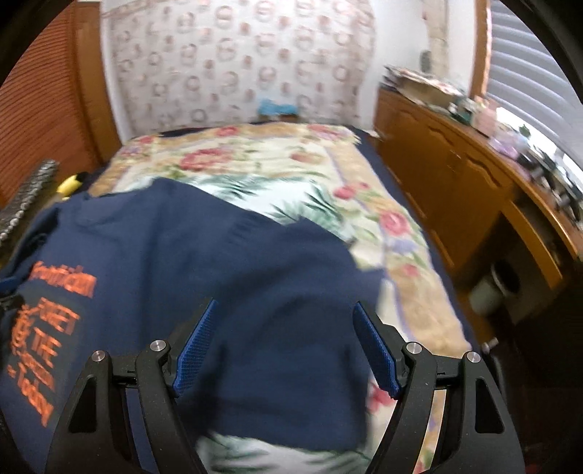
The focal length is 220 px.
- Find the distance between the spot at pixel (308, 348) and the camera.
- 0.128 m
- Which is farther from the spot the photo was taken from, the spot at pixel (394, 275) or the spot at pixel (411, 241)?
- the spot at pixel (411, 241)
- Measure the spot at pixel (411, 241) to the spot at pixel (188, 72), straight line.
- 2.003 m
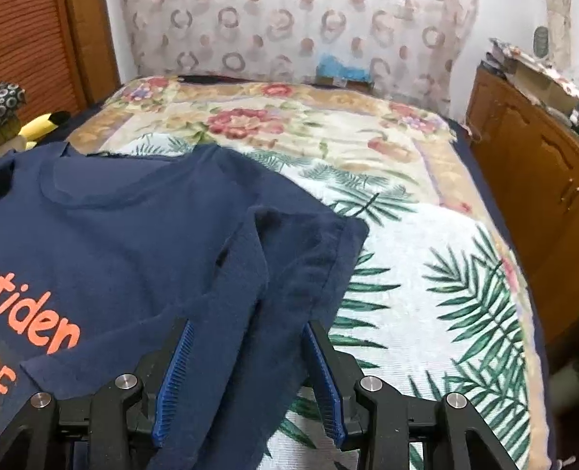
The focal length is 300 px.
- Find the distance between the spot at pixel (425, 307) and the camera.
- 0.149 m
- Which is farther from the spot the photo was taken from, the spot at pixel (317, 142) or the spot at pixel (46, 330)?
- the spot at pixel (317, 142)
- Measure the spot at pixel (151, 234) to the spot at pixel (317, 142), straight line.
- 0.736 m
